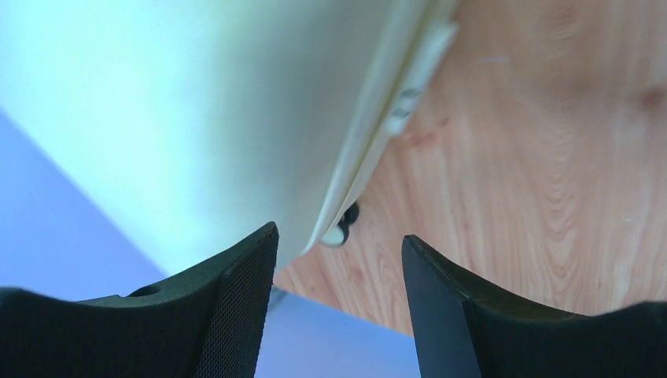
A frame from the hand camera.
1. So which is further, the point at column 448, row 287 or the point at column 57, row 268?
The point at column 57, row 268
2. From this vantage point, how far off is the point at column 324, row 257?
0.549 metres
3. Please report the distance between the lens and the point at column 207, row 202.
0.205 metres
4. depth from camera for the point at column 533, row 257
0.327 metres
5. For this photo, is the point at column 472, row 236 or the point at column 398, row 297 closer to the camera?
The point at column 472, row 236
